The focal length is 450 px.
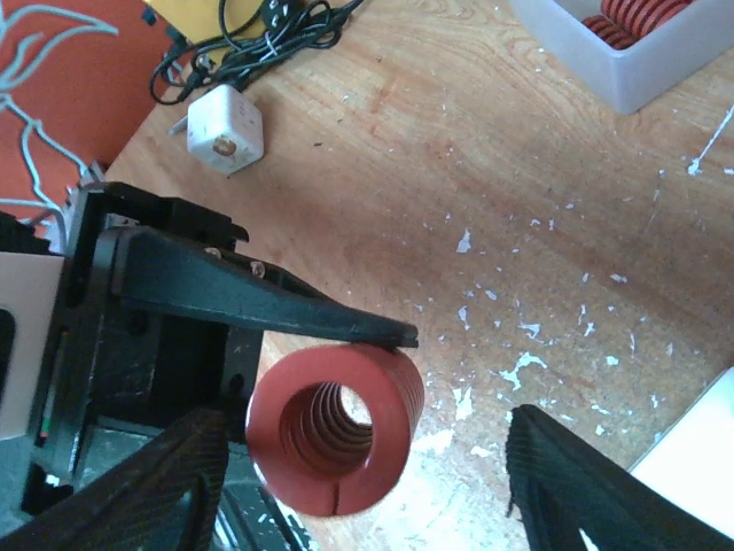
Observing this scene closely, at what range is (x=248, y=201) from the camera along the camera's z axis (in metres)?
0.449

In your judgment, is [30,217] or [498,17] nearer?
[498,17]

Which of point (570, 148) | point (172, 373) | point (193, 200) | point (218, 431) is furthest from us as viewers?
point (193, 200)

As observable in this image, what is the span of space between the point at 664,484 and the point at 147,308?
252 millimetres

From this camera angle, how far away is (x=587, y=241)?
279 millimetres

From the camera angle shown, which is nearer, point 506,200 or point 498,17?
point 506,200

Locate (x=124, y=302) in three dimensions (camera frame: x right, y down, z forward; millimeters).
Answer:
(-64, 8, 119)

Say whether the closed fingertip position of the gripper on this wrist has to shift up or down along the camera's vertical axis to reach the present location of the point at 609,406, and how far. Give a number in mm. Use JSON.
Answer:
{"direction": "down", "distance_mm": 42}

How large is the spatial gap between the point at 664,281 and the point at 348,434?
237 mm

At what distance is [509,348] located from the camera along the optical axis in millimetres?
284

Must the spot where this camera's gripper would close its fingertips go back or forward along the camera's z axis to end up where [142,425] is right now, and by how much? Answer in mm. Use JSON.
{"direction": "forward", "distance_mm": 20}

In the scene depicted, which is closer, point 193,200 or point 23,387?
point 23,387

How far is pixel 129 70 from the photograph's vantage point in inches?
23.62

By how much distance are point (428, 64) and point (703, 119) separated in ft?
0.688

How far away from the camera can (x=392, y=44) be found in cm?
41.2

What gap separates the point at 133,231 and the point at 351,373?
7.8cm

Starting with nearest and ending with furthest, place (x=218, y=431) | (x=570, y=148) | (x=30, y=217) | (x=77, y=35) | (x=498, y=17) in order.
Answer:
(x=218, y=431) < (x=570, y=148) < (x=498, y=17) < (x=77, y=35) < (x=30, y=217)

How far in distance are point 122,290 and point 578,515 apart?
0.114 m

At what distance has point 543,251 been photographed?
11.47 inches

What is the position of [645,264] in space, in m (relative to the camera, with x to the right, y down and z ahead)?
(0.166, -0.005, 0.260)

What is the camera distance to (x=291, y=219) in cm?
41.2

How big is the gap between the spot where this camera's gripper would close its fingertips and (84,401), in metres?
0.077

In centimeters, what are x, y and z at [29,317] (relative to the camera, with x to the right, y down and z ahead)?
(-9.3, 1.2, 12.3)

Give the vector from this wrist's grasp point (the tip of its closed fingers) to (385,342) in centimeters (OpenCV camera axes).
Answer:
(0.4, -1.6, 1.1)

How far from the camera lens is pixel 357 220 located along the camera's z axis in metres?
0.374

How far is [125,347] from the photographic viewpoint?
0.124 m

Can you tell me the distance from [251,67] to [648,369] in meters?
0.449
